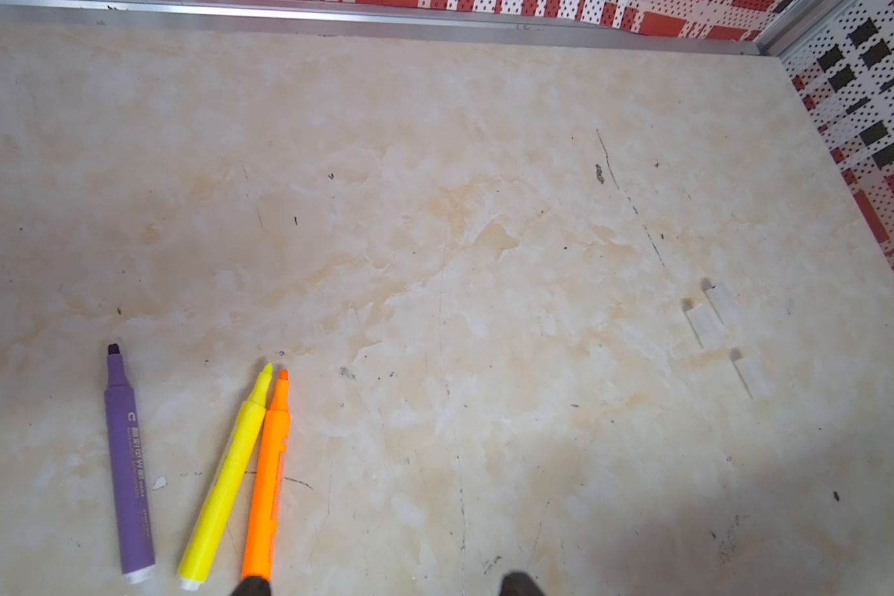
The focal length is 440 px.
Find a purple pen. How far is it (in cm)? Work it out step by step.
Position in the image: (120, 398)
Opposite edges: (112, 345), (140, 581)
Size in pixels = √((140 - 112)² + (581 - 345)²) = 238 px
True size ≈ 12.2 cm
Depth = focal length × true size / size in pixels = 440 × 12.2 / 238 = 22.6 cm
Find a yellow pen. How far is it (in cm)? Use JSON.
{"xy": [212, 521], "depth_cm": 24.1}
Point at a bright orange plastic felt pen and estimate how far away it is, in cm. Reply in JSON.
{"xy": [264, 515], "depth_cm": 24.9}
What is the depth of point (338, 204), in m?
0.333
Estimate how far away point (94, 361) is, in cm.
25.8
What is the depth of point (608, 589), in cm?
30.5
